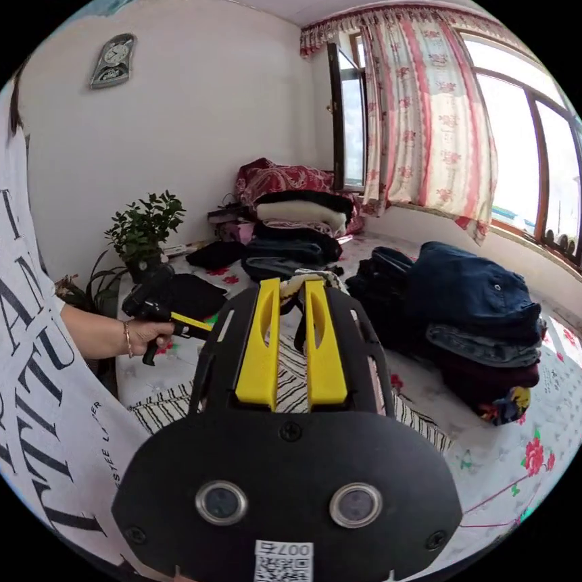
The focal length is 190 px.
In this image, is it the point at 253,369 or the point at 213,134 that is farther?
the point at 213,134

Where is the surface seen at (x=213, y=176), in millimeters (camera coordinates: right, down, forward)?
(-592, -875, 1213)

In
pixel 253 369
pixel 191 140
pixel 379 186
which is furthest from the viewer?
pixel 379 186

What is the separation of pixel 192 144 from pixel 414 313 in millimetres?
1614

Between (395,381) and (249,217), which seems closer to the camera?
(395,381)

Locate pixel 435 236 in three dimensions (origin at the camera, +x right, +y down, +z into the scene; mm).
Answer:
(1217, -436, 1277)

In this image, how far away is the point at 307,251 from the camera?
673mm

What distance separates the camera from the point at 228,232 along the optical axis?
122.5 centimetres

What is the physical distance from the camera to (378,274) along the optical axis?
544 mm

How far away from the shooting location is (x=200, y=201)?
1.232m

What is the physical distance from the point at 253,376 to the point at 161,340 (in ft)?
1.036

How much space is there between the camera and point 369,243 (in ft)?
4.863

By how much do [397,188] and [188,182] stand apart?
175.6 cm

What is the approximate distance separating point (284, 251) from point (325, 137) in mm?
1770

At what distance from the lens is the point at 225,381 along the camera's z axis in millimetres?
63

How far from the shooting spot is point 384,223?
1554 mm

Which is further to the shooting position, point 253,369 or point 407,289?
point 407,289

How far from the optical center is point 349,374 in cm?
6.5

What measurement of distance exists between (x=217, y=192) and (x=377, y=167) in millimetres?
1386

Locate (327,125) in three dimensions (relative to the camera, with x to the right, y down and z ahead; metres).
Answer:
(0.410, -1.736, 1.510)

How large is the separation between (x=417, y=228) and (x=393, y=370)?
141.8cm

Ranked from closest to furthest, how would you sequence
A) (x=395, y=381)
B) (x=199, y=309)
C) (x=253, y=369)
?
(x=253, y=369) < (x=395, y=381) < (x=199, y=309)

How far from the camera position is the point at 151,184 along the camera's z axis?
3.107 feet
